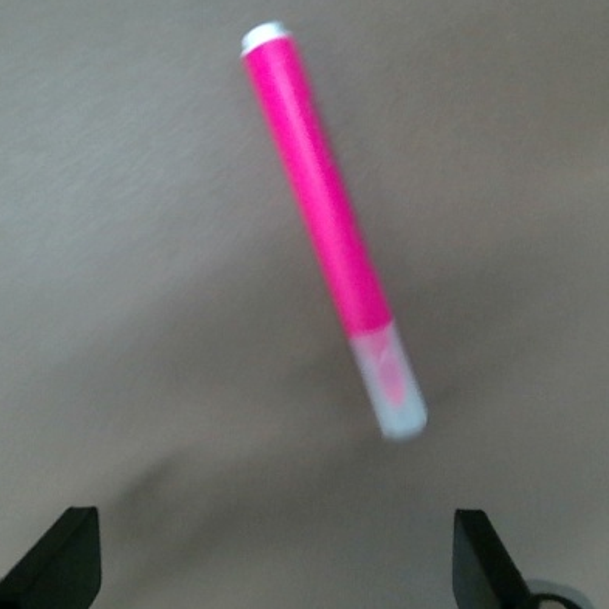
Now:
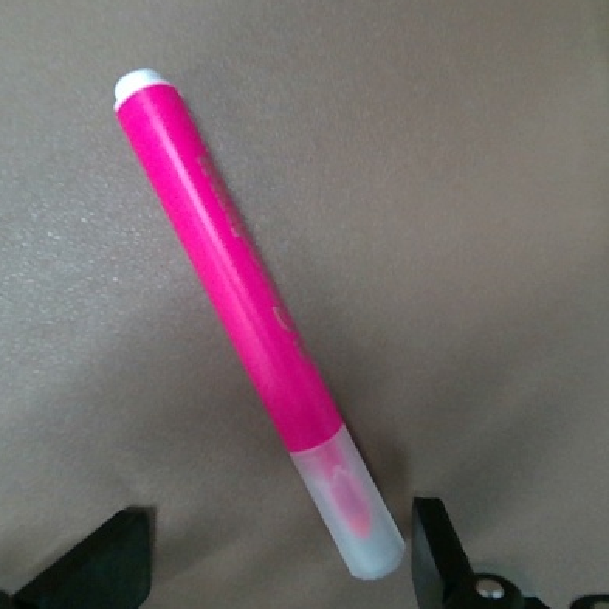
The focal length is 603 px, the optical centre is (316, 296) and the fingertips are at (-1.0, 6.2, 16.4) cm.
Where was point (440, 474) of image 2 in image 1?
[459, 370]
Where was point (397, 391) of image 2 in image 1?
[434, 302]
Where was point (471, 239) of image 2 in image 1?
[510, 188]
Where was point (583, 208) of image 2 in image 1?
[605, 172]
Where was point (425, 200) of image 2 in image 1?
[477, 151]
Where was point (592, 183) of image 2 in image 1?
out of view
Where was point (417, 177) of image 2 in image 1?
[473, 131]
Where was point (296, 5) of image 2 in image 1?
out of view
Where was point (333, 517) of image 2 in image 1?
[375, 389]
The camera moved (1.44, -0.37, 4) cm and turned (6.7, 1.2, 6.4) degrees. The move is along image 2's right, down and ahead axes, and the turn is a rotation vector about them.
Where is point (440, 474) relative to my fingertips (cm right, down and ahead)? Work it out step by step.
Same point in image 1: (459, 370)
Lens distortion: small
Without the rotation = (459, 370) rotated by (-6.7, -1.2, -6.4) degrees = (460, 426)
Parallax in y = 426 - 474 = -48 px
Pixels from centre = 426 - 296 = 130 px
Depth = (focal length * move down - pixels from centre * move ahead) / parallax = (603 * (-0.37) - 130 * 4) / (-48) = (-223.11 - 520) / (-48) = -743.11 / (-48) = 15.5 cm
Right of the camera = (x - centre x) * depth / focal length = (440 - 316) * 15.5 / 603 = 3.2 cm
Down from the camera = (y - centre y) * depth / focal length = (474 - 296) * 15.5 / 603 = 4.6 cm
From the fingertips = (right, down, depth) - fingertips = (3.2, 4.6, 15.5) - (-1.0, 6.2, 16.4) = (4.2, -1.6, -0.9) cm
Between the fingers? maybe
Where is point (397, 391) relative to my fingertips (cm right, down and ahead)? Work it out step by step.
Same point in image 1: (434, 302)
Lens distortion: small
Without the rotation = (434, 302) rotated by (-6.7, -1.2, -6.4) degrees = (426, 360)
Parallax in y = 360 - 391 = -31 px
Pixels from centre = 360 - 296 = 64 px
Depth = (focal length * move down - pixels from centre * move ahead) / parallax = (603 * (-0.37) - 64 * 4) / (-31) = (-223.11 - 256) / (-31) = -479.11 / (-31) = 15.5 cm
Right of the camera = (x - centre x) * depth / focal length = (397 - 316) * 15.5 / 603 = 2.1 cm
Down from the camera = (y - centre y) * depth / focal length = (391 - 296) * 15.5 / 603 = 2.4 cm
From the fingertips = (right, down, depth) - fingertips = (2.1, 2.4, 15.5) - (-1.0, 6.2, 16.4) = (3.1, -3.8, -0.9) cm
Between the fingers? no
